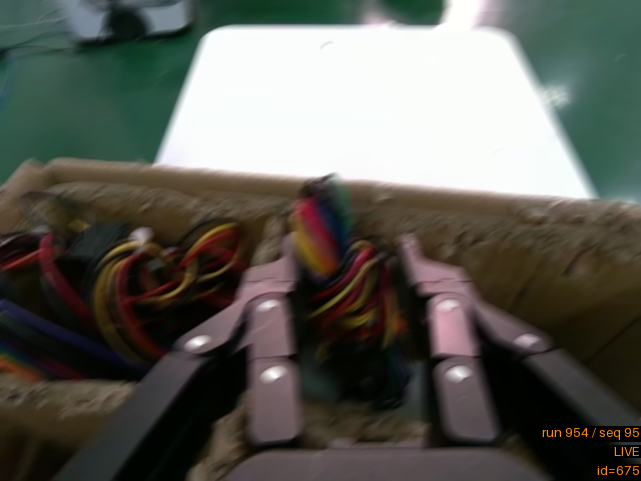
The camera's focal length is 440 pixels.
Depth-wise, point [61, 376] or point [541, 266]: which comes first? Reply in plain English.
Point [61, 376], it seems.
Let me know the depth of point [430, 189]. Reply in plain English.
Somewhere near 17.8 cm.
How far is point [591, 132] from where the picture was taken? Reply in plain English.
Its depth is about 159.1 cm.
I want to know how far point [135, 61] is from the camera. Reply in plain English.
212.3 cm.
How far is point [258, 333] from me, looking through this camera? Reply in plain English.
10.4 cm or so.
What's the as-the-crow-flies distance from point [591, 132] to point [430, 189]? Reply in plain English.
My estimate is 174.1 cm.
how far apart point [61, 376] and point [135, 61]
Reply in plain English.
Looks like 232.8 cm.
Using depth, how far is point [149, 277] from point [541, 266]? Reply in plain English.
About 16.9 cm.
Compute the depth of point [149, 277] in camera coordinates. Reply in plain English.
Roughly 18.5 cm from the viewpoint.
